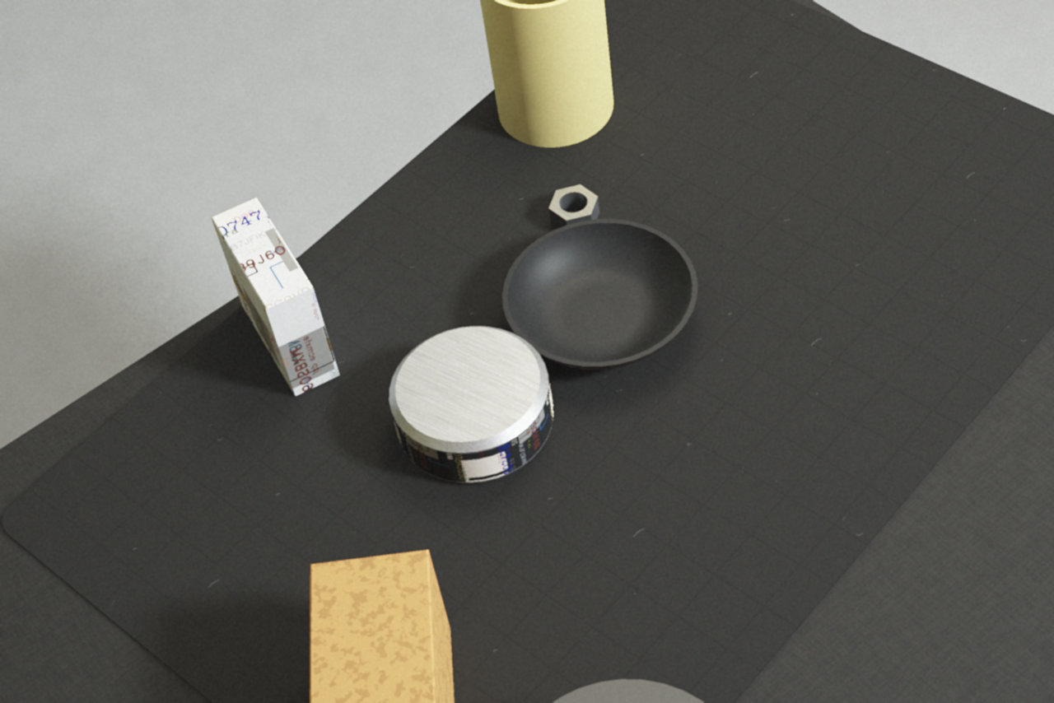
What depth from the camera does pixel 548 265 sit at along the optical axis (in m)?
1.007

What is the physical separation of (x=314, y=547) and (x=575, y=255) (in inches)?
9.04

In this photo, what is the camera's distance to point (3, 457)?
3.213 feet

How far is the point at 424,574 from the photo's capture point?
2.664 ft

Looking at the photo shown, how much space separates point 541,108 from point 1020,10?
1.299m

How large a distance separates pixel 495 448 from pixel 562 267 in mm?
146

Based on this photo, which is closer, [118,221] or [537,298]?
[537,298]

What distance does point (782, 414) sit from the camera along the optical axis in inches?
36.95

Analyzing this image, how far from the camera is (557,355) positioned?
38.05 inches

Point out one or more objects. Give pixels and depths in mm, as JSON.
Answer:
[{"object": "box", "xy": [276, 296], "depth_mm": 929}, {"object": "nut", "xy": [571, 202], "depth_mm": 1047}]

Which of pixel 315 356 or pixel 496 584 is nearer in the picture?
pixel 496 584

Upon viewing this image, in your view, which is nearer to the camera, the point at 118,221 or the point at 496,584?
the point at 496,584

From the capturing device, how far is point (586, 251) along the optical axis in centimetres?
101.2

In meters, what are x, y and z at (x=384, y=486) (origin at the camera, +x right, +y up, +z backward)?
(-0.075, -0.071, -0.937)

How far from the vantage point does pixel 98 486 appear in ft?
3.141

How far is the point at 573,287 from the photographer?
3.301 ft

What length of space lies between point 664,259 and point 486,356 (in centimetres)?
12.7

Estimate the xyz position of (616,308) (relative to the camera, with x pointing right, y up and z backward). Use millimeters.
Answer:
(50, 24, -993)
